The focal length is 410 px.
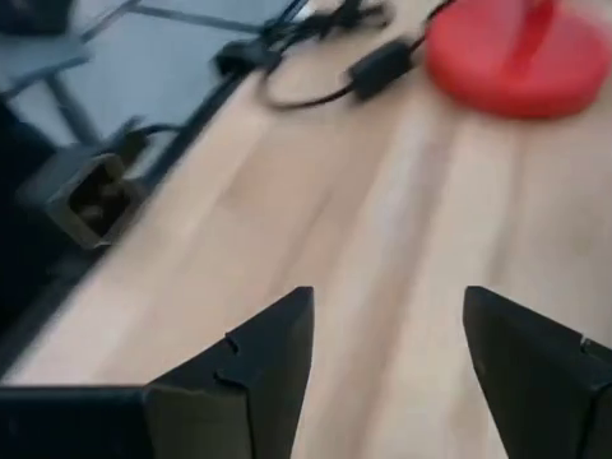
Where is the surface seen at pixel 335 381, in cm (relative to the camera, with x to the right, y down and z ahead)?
(1.5, 7.7, 20.6)

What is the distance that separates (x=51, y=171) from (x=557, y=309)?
0.296m

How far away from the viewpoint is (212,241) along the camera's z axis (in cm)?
26.6

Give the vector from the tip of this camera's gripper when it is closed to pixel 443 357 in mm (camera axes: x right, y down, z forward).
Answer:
(49, 47, 98)

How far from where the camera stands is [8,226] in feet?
0.961

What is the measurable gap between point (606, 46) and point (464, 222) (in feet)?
0.636

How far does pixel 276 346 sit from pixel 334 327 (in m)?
0.156

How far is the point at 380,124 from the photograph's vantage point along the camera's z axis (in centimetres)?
31.1

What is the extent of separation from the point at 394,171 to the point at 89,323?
208 millimetres

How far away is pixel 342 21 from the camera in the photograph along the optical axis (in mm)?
375

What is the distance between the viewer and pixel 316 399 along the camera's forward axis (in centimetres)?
20.3

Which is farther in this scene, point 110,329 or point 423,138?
point 423,138

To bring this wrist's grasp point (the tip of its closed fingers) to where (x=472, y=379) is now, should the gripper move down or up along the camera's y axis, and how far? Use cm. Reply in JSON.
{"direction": "down", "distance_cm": 5.5}

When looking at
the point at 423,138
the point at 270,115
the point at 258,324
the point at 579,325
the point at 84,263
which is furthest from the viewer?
the point at 270,115

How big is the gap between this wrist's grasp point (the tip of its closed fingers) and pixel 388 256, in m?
0.139

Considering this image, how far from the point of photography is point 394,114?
315mm

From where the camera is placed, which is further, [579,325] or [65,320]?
[65,320]

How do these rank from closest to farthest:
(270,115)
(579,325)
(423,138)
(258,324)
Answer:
(258,324) → (579,325) → (423,138) → (270,115)

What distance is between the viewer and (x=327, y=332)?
0.728 ft

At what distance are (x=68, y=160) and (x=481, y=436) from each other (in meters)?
0.268

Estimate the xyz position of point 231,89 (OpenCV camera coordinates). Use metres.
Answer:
(-0.062, -0.117, 0.355)

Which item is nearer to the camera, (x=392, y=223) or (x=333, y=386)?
(x=333, y=386)

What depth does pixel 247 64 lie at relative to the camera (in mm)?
370

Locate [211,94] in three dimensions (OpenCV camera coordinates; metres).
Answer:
(-0.078, -0.113, 0.355)

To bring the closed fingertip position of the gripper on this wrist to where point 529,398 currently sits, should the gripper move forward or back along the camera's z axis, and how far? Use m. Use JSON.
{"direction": "back", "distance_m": 0.036}

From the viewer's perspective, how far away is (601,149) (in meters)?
0.270
